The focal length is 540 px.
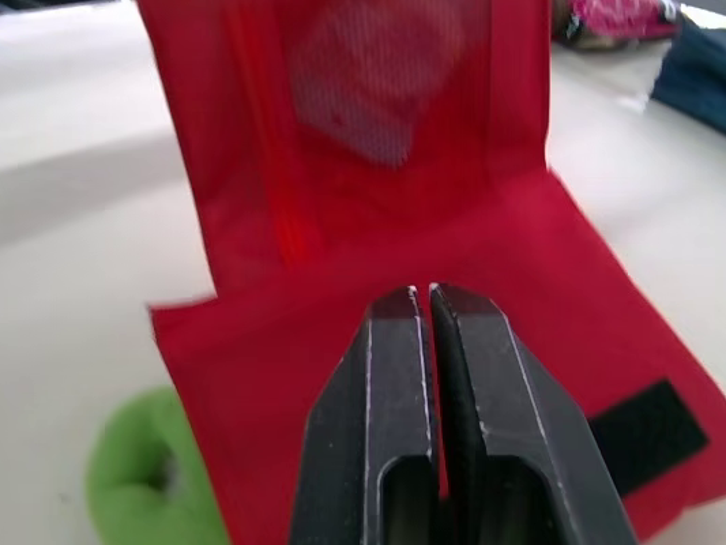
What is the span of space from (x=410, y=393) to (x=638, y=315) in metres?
0.15

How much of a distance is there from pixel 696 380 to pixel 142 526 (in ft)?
0.62

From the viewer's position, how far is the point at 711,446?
161 millimetres

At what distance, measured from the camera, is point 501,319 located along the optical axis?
0.246ft

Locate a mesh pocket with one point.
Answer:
(387, 78)

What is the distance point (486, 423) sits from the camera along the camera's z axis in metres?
0.06

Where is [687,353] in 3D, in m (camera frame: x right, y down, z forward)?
(0.109, 0.027, 0.176)

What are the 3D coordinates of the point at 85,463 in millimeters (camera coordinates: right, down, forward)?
(-104, 71, 198)

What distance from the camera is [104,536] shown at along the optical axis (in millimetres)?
175

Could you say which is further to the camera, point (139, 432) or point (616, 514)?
point (139, 432)

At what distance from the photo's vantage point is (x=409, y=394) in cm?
6.3

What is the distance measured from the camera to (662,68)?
1.447 feet

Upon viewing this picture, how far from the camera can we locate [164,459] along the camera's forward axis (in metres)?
0.19

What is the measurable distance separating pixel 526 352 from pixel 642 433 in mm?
114

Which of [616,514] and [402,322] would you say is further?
[402,322]

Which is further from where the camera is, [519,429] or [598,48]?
[598,48]

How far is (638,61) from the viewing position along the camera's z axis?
510 millimetres

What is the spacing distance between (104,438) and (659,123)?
1.441 ft
